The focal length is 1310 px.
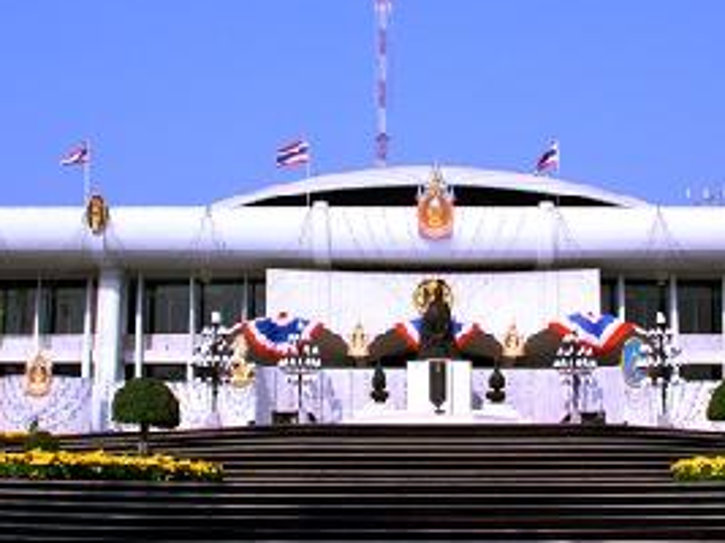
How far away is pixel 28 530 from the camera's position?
71.8ft

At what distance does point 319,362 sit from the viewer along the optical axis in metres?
51.7

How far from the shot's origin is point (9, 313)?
66.6m

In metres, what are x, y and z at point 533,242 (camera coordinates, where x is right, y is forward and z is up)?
(7.63, 58.11, 1.27)

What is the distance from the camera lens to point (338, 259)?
59.3m

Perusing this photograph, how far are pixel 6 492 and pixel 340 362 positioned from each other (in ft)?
113

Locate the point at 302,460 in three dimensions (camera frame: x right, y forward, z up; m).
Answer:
(-1.26, 28.12, -4.02)

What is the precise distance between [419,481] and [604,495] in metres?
3.76

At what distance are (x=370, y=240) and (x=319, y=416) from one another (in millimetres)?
11843

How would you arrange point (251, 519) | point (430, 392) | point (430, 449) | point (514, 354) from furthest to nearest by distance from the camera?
point (514, 354)
point (430, 392)
point (430, 449)
point (251, 519)

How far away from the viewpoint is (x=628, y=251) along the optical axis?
58768 millimetres

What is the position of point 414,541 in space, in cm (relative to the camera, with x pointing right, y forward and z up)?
(82, 2060, -423)

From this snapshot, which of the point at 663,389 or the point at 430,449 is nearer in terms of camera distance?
the point at 430,449

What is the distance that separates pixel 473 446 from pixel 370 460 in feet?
12.6

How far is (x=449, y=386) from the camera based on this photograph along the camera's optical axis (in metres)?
43.3

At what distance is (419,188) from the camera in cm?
6432

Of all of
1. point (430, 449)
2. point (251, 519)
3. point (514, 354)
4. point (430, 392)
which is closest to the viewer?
point (251, 519)

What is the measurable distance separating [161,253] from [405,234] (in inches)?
445

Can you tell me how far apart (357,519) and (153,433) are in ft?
55.0

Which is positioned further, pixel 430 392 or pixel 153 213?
pixel 153 213

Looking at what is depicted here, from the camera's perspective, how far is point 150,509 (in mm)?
22532

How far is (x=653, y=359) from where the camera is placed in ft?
158

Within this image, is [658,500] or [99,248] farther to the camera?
[99,248]
